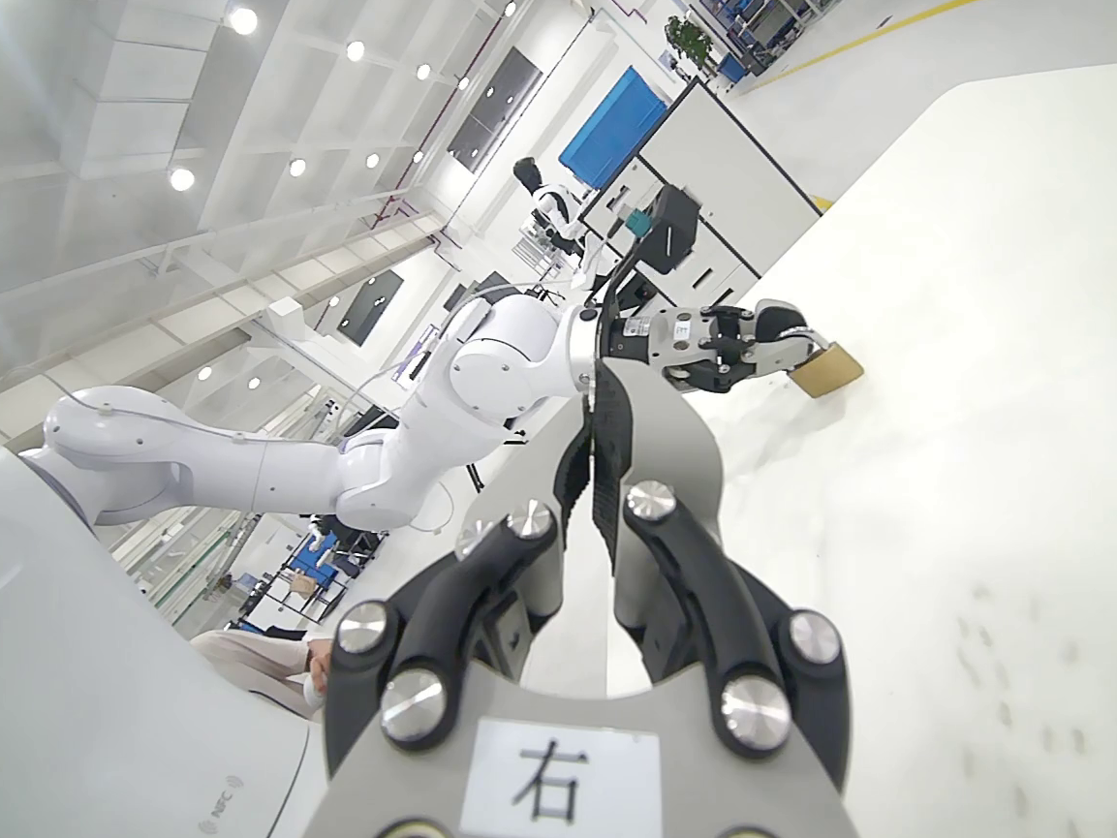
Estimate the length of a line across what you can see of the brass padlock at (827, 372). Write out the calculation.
Actual size ~ 4.3 cm
Edges: (803, 390), (851, 356)
Apparent size = sqrt((851 - 803)**2 + (390 - 356)**2) = 59 px
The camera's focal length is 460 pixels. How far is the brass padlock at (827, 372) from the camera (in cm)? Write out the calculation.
Distance = focal length * actual size / apparent size = 460 * 4.3 / 59 = 33.5 cm
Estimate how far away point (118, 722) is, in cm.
28.5
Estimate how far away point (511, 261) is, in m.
6.172
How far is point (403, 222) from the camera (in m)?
6.352
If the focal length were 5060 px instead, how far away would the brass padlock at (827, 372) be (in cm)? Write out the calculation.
Distance = focal length * actual size / apparent size = 5060 * 4.3 / 59 = 368.8 cm
